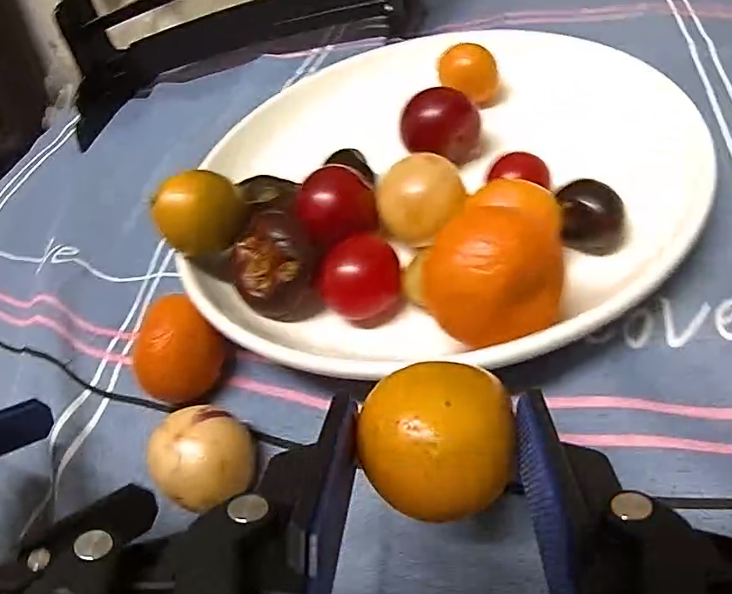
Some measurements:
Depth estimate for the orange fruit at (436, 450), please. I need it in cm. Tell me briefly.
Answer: About 10.4 cm.
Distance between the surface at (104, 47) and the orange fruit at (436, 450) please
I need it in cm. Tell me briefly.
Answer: Close to 58.1 cm.
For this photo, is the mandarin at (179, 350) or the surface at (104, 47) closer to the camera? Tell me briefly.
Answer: The mandarin at (179, 350), I think.
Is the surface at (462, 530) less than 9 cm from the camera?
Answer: nope
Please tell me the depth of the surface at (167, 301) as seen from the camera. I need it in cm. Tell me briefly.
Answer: Looks like 21.2 cm.
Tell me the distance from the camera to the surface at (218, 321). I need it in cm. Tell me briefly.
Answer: Close to 19.4 cm.
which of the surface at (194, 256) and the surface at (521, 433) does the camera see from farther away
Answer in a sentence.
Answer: The surface at (194, 256) is more distant.
